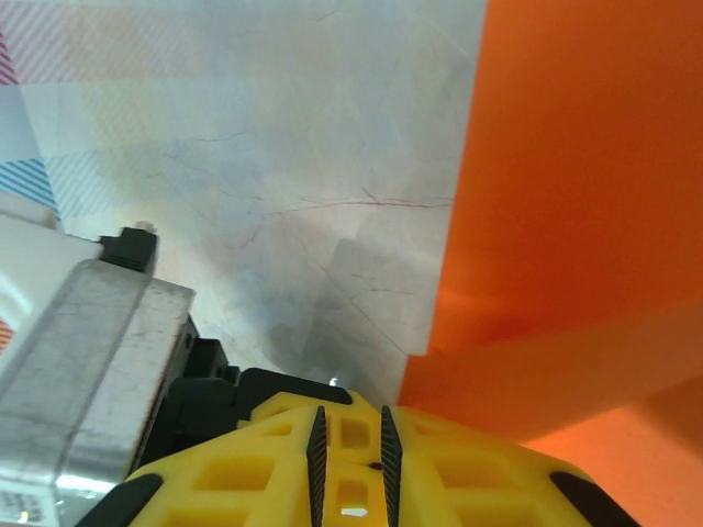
Okay, the point at (587, 195) versus the point at (370, 22): which one's closer to the camera?
Pretty sure it's the point at (587, 195).
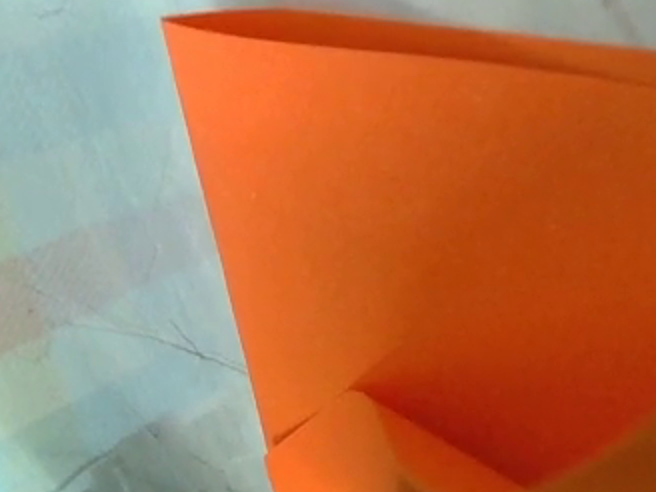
Okay, the point at (123, 359) versus the point at (515, 457): which one's closer to the camera?
Pretty sure it's the point at (515, 457).
